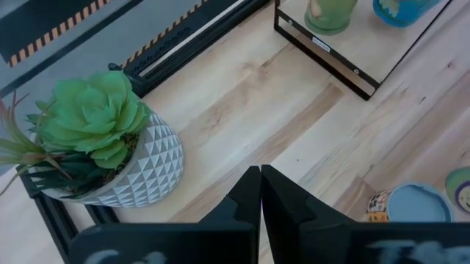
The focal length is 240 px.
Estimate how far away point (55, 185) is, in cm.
20.2
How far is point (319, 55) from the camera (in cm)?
39.0
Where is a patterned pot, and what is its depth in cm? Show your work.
Position in the image: (328, 12)
Opposite edges: (305, 17), (349, 17)
Size in pixels = 349 - 305 = 44 px
Real size ≈ 6.2 cm
Distance = focal length · real size / size in pixels = 240 · 6.2 / 44 = 33.8 cm
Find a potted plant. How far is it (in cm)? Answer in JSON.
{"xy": [98, 157], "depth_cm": 20.3}
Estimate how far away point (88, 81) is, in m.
0.230
